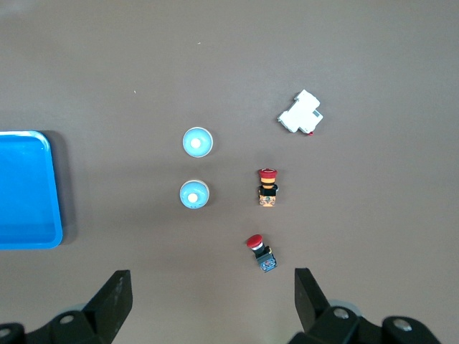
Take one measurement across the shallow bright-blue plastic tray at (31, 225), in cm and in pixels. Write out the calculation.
True size ≈ 26.5 cm
Opposite edges: (31, 131), (31, 248)
Size in pixels = 248 - 131 = 117 px
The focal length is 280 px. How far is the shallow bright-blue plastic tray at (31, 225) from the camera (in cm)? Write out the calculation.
Distance = focal length · true size / size in pixels = 280 · 26.5 / 117 = 63.4 cm
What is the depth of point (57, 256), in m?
0.66
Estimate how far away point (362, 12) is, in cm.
54.3
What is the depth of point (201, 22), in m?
0.56
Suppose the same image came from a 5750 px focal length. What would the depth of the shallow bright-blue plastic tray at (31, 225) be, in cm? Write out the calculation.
Distance = focal length · true size / size in pixels = 5750 · 26.5 / 117 = 1302.4 cm
